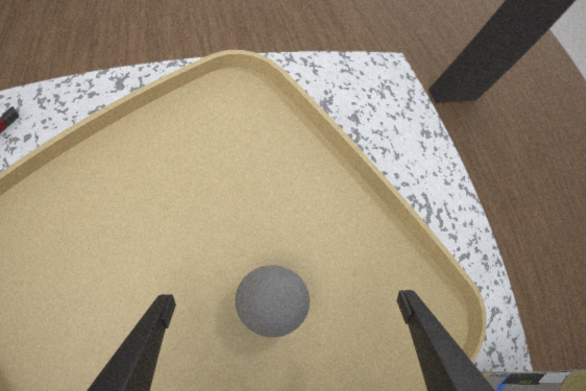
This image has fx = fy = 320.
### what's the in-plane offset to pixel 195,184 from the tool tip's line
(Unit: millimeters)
Left 57 mm and up 11 mm.

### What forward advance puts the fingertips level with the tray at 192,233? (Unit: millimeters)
Around 65 mm.

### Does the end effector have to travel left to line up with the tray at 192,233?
Yes.

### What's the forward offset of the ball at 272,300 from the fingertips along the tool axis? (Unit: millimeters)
Around 17 mm.

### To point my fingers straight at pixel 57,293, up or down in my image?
Down.

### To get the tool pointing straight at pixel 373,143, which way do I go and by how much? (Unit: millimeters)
Right 74 mm and up 18 mm.

